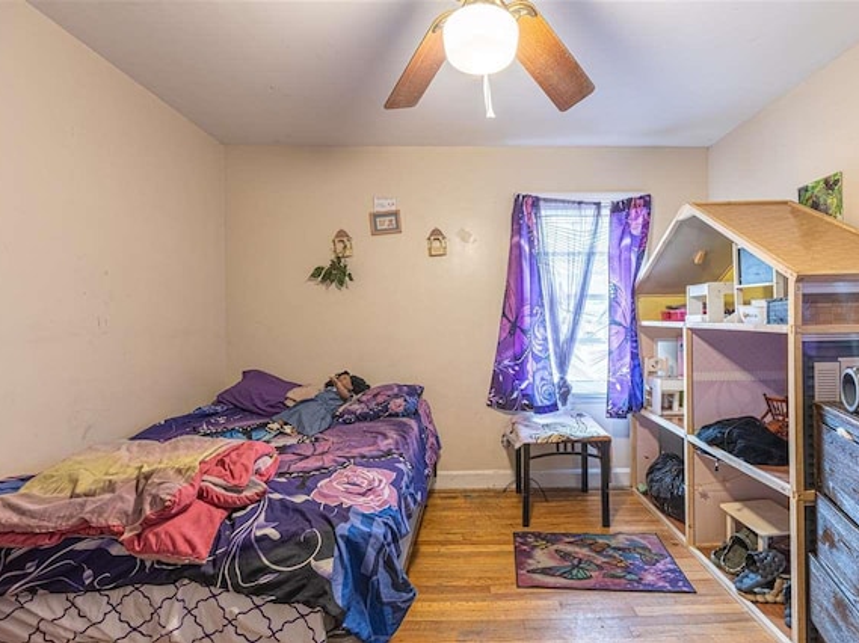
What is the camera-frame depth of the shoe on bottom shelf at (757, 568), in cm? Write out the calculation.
Opposite edges: (735, 587), (785, 556)
Real size across the line of sight ≈ 25.9 cm
Size in pixels = √((785 - 735)² + (587 - 556)²) = 59 px
Focal length ≈ 440 px
Distance from the camera = focal length · real size / size in pixels = 440 · 25.9 / 59 = 193.2 cm
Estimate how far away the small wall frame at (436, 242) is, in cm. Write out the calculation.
Opposite edges: (436, 227), (436, 257)
Real size across the line of sight ≈ 21.5 cm
Size in pixels = 257 - 227 = 30 px
Distance from the camera = focal length · real size / size in pixels = 440 · 21.5 / 30 = 315.3 cm
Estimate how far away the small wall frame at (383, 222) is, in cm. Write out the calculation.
Opposite edges: (369, 222), (401, 222)
Real size across the line of sight ≈ 22.6 cm
Size in pixels = 401 - 369 = 32 px
Distance from the camera = focal length · real size / size in pixels = 440 · 22.6 / 32 = 310.8 cm
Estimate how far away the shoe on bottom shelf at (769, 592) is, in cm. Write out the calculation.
Opposite edges: (741, 595), (790, 579)
Real size across the line of sight ≈ 22.0 cm
Size in pixels = √((790 - 741)² + (595 - 579)²) = 52 px
Distance from the camera = focal length · real size / size in pixels = 440 · 22.0 / 52 = 186.2 cm
